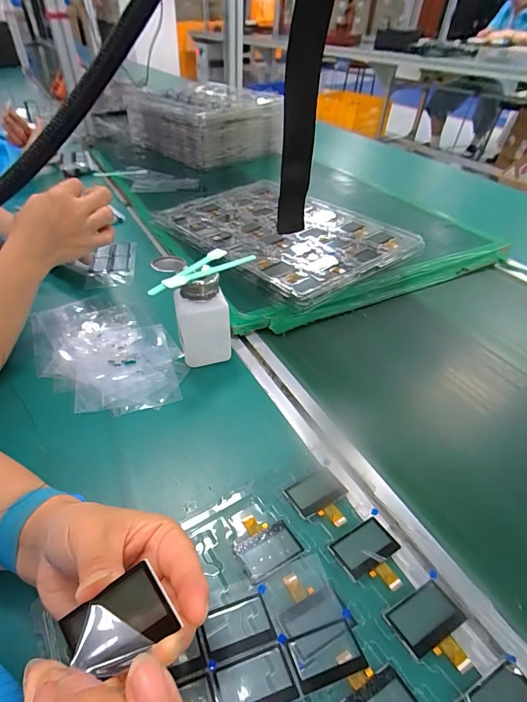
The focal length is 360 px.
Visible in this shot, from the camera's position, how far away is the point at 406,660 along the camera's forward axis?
0.667 feet

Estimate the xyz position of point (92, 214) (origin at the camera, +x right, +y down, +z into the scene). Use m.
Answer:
(-0.202, -0.150, 0.436)

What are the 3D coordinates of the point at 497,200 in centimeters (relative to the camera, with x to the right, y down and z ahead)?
(52.7, -32.2, 99.3)

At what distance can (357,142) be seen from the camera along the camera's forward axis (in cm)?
119.4

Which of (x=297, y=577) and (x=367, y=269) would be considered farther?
(x=367, y=269)

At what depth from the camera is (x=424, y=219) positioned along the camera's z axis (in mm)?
852

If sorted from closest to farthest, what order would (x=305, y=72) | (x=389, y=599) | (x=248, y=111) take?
(x=389, y=599)
(x=305, y=72)
(x=248, y=111)

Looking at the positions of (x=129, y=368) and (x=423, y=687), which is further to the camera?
(x=129, y=368)

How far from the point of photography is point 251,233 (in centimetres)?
63.7

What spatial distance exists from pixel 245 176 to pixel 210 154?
9.1cm

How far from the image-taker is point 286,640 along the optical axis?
7.96 inches

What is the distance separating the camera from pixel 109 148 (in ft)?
3.977

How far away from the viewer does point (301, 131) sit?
0.955 feet

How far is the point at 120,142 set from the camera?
1183 mm

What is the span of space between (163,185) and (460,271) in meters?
0.609

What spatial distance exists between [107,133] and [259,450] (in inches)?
50.34

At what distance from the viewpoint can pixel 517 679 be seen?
20.1cm

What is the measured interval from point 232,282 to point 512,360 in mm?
359

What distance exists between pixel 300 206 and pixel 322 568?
276 millimetres

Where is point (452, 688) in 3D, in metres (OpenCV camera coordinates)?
(0.114, 0.205, 0.195)

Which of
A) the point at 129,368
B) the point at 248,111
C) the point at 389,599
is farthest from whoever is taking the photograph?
the point at 248,111

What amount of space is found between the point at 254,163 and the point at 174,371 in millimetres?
706
